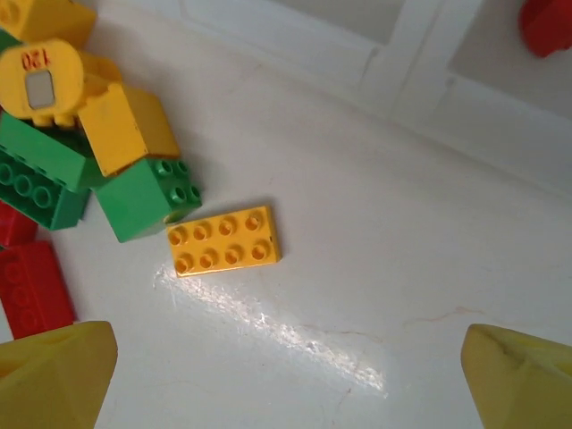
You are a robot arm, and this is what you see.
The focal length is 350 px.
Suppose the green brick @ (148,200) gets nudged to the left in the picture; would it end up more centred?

no

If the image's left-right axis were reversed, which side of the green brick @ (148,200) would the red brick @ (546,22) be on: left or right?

left

